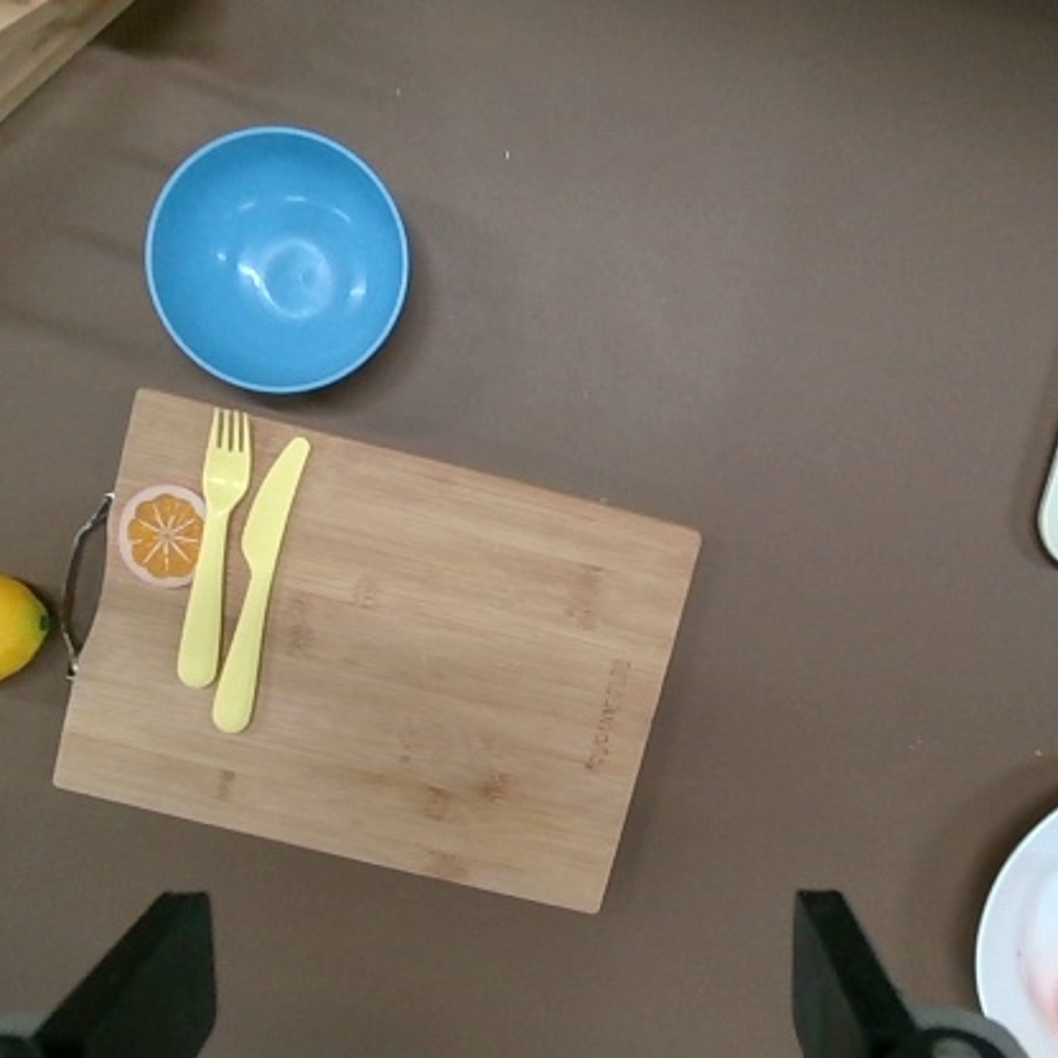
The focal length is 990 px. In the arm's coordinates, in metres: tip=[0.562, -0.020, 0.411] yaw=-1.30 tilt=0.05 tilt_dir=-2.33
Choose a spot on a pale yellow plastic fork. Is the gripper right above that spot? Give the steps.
Pale yellow plastic fork: at (230, 433)
Where the gripper would land: (533, 558)
Error right in the picture ≈ -0.167 m
Error up in the picture ≈ 0.074 m
Picture right, in the arm's axes = (cos(yaw), sin(yaw)) = (cos(-1.30), sin(-1.30)) = (0.267, -0.964)
Picture up, in the arm's axes = (-sin(yaw), cos(yaw)) = (0.964, 0.267)
Move = error right * picture right + error up * picture up = -0.167 * (0.267, -0.964) + 0.074 * (0.964, 0.267) = (0.027, 0.181) m
New position = tip + move = (0.562, -0.020) + (0.027, 0.181) = (0.589, 0.161) m
Length of the move = sqrt(0.027^2 + 0.181^2) = 0.183 m
Lined up (within 0.02 m)? 0.183 >= 0.02, so no
